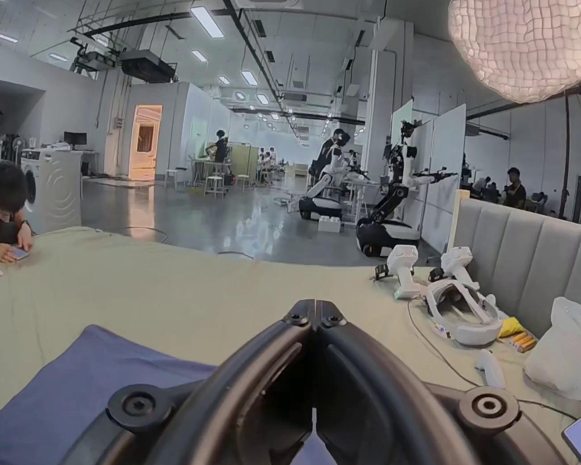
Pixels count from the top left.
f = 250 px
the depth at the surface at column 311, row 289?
around 87 cm
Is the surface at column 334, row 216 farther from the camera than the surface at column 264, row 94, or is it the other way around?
the surface at column 264, row 94
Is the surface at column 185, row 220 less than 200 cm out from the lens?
no
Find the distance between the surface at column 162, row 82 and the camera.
around 587 cm
